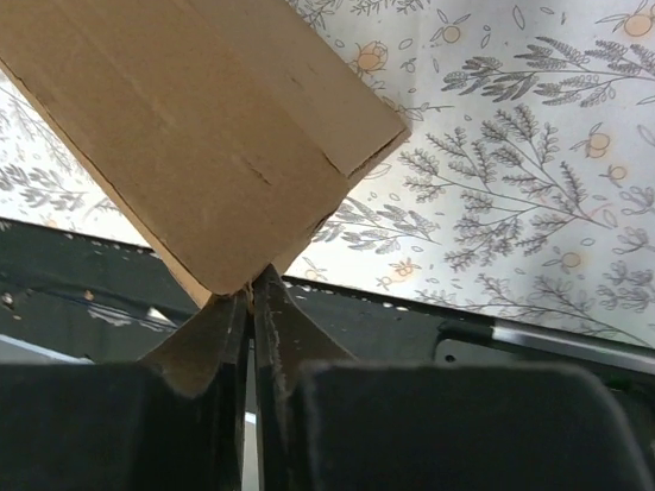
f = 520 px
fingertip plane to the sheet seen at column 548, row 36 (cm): 16.7
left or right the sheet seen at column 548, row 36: right
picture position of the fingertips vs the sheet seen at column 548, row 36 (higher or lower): lower
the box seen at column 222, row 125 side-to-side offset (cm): left 0.9
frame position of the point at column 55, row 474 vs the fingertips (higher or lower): lower
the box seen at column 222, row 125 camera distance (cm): 15.2
